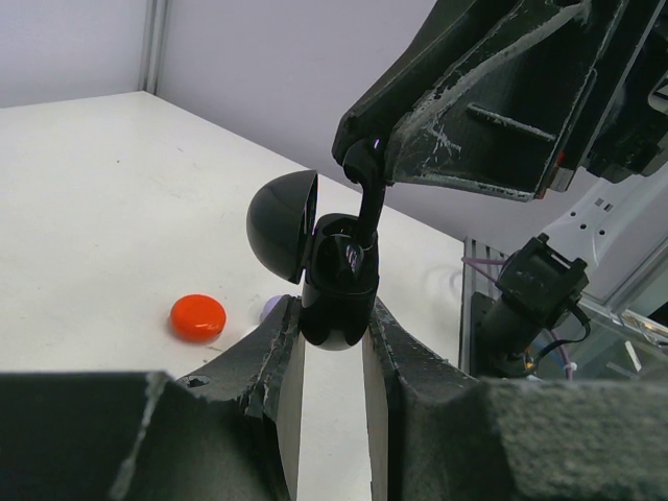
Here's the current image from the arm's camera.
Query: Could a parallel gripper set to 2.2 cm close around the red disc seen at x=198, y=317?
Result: Nope.
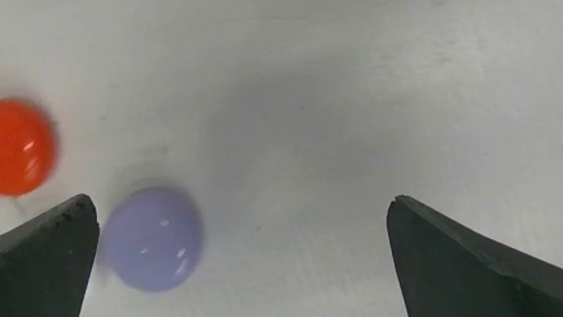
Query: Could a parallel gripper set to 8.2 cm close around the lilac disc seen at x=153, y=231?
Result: Yep.
